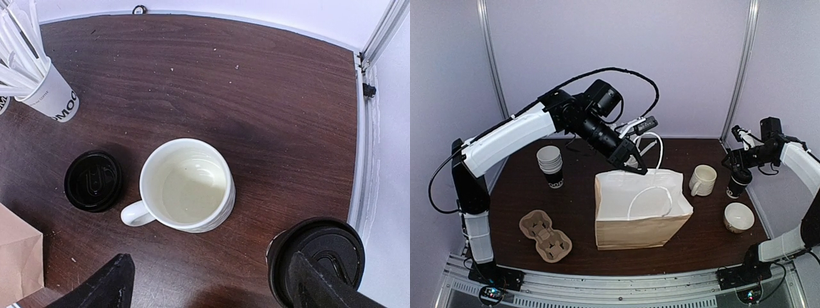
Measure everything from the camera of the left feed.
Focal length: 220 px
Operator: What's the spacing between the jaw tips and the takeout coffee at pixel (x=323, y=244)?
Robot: 10.2 centimeters
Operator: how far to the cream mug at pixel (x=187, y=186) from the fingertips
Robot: 19.3 centimeters
